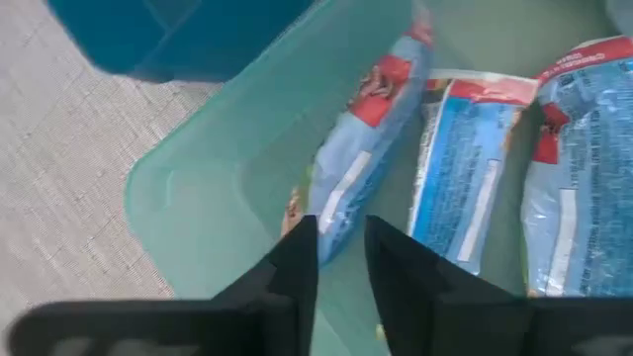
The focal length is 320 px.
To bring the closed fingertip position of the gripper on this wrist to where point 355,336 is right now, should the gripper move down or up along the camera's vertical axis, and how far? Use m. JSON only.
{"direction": "down", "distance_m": 0.068}

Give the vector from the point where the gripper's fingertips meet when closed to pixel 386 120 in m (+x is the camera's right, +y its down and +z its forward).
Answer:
(0.016, -0.040, 0.011)

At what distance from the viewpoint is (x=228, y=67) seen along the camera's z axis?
0.144 m

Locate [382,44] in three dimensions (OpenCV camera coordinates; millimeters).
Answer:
(33, -65, 155)

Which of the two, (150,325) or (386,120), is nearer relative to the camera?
(150,325)

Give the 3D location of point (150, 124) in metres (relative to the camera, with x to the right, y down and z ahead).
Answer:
(-0.102, -0.033, 0.197)

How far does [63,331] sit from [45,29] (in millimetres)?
263

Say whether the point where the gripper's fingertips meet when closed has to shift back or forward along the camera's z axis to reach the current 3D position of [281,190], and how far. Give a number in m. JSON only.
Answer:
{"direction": "forward", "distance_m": 0.070}

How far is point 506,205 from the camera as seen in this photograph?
5.38 inches

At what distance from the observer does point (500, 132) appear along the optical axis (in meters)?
0.129

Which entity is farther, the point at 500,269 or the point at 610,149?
the point at 500,269

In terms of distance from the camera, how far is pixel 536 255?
0.131 m

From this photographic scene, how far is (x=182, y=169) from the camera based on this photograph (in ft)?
0.635

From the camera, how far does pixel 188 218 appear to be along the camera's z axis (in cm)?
19.6

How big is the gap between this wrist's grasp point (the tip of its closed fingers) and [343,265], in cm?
6.9

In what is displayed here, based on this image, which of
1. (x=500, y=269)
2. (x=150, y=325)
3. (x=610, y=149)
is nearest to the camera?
(x=150, y=325)

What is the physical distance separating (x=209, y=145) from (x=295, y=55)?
0.072 m

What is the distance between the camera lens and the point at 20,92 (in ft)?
0.729

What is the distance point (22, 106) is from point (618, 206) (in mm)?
341

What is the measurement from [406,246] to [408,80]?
0.224 ft

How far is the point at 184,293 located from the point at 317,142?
0.129 m

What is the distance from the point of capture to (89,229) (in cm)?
21.7

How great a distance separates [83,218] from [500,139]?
0.255m

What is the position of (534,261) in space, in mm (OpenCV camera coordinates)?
(91, 35, 131)

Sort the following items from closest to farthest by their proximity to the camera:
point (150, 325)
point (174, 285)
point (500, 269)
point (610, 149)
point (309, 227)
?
point (150, 325) < point (309, 227) < point (610, 149) < point (500, 269) < point (174, 285)

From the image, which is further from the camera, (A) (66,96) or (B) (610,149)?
(A) (66,96)

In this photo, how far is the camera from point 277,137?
17.6 centimetres
